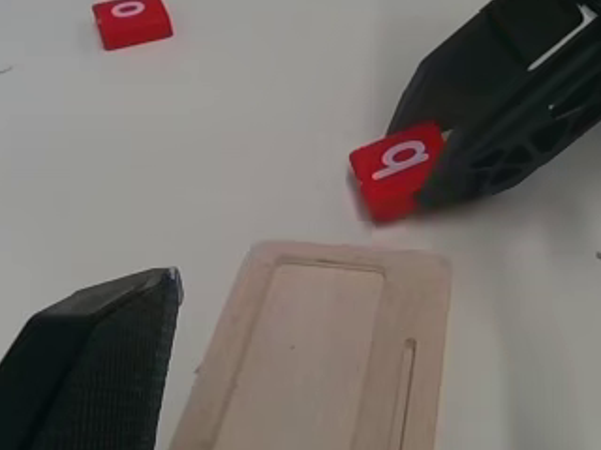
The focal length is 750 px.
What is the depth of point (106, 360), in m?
0.076
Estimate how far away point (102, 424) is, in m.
0.075
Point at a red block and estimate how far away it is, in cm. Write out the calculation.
Position in the image: (136, 19)
Edges: (98, 28), (166, 13)
Apparent span = √((166 - 98)² + (28 - 13)²) = 70 px
Actual span ≈ 3.0 cm
Distance from the camera = focal length · actual span / apparent span = 750 · 3.0 / 70 = 32.1 cm
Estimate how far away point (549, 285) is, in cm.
22.7
